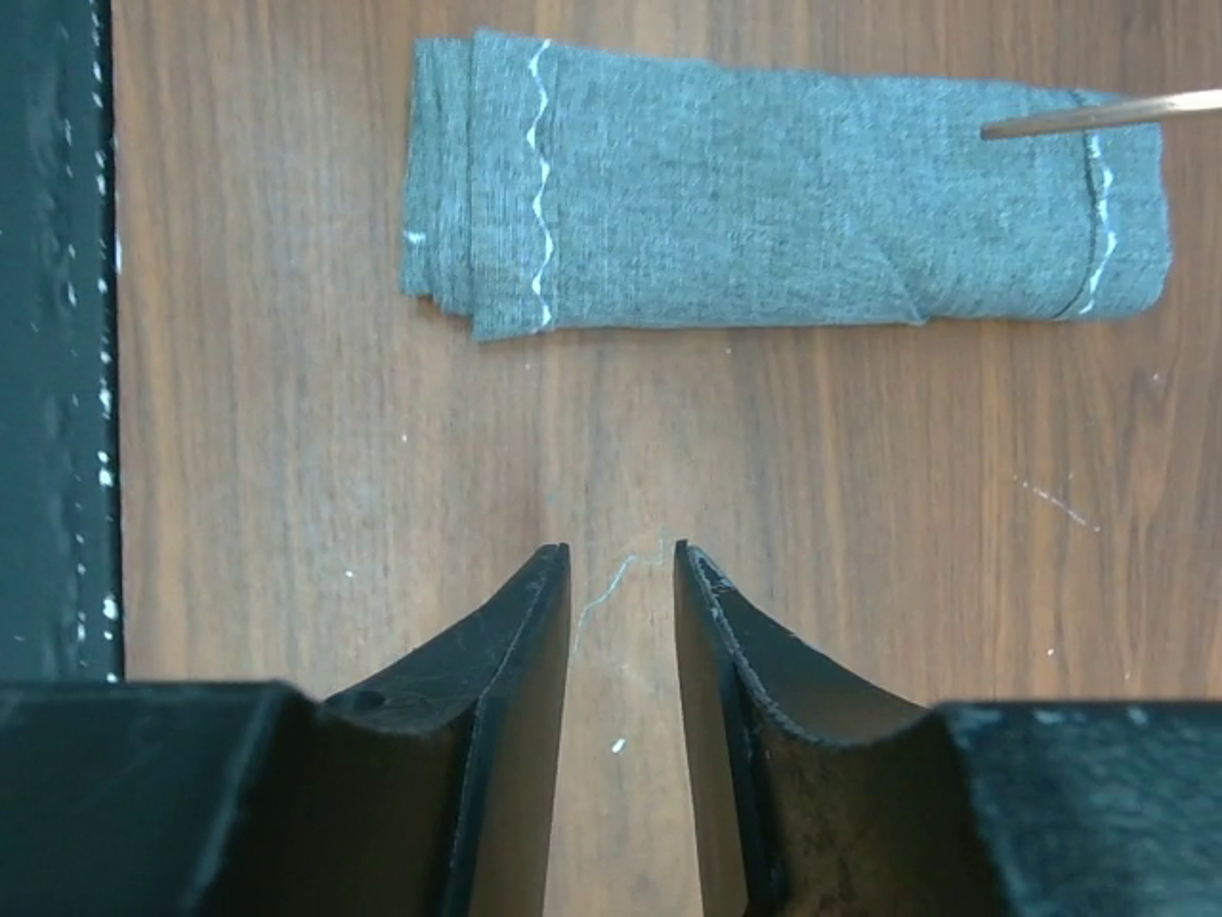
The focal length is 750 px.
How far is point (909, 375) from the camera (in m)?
0.282
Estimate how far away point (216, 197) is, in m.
0.240
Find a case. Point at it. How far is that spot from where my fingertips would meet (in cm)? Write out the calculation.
Where the fingertips would meet: at (619, 561), depth ≈ 14.9 cm
Case: at (783, 201), depth ≈ 24.1 cm
Forward = object depth - fingertip depth = 24.1 - 14.9 = 9.2 cm
Right of the fingertips ≈ 5.2 cm
Down from the fingertips ≈ -10.4 cm
Straight-line distance = √(forward² + right² + down²) = √(9.2² + 5.2² + (-10.4)²) = 14.8 cm
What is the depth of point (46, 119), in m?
0.230
